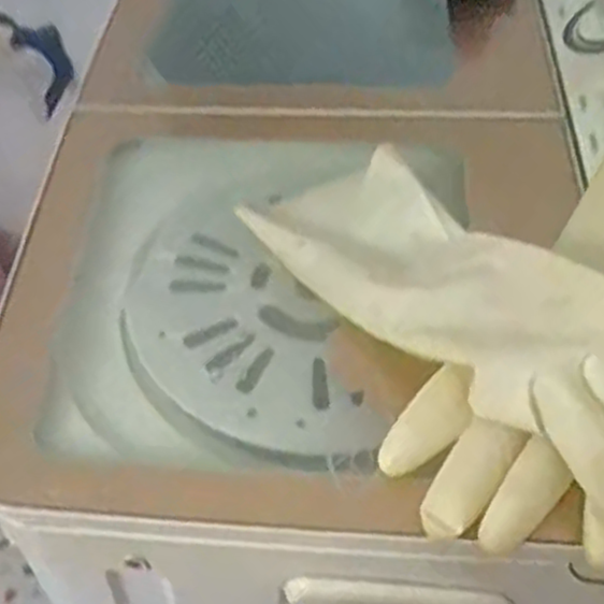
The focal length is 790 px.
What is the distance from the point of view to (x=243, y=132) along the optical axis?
610 mm

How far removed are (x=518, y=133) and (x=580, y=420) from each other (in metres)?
0.422

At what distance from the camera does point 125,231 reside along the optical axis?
58.9 centimetres

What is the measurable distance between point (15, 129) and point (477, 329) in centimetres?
128.1

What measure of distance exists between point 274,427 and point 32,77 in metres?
1.115

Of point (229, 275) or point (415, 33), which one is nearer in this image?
point (229, 275)

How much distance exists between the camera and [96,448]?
0.464 meters

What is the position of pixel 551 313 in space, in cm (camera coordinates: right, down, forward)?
(13.5, 0.6, 43.5)

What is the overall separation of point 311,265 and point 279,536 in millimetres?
167

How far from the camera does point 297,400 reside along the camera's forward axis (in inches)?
19.16

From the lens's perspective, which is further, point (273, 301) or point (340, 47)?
point (340, 47)

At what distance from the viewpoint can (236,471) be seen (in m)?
0.451

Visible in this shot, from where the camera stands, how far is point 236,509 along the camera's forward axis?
42.7 centimetres

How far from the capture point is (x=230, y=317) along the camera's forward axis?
530 mm

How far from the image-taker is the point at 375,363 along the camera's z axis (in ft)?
1.564

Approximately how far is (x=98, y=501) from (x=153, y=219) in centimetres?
23.6

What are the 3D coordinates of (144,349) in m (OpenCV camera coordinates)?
(-0.102, 0.031, 0.512)

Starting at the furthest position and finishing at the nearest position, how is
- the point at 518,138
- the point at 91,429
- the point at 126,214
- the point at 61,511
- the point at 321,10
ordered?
the point at 321,10 > the point at 518,138 > the point at 126,214 > the point at 91,429 > the point at 61,511

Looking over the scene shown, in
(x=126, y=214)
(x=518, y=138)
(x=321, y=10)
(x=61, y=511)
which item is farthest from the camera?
(x=321, y=10)

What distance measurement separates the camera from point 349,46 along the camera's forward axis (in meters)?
0.889

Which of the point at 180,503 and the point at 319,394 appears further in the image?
the point at 319,394

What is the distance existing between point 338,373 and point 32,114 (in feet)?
3.889

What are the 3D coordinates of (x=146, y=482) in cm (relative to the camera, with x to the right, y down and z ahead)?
(-8.7, 10.1, 44.2)
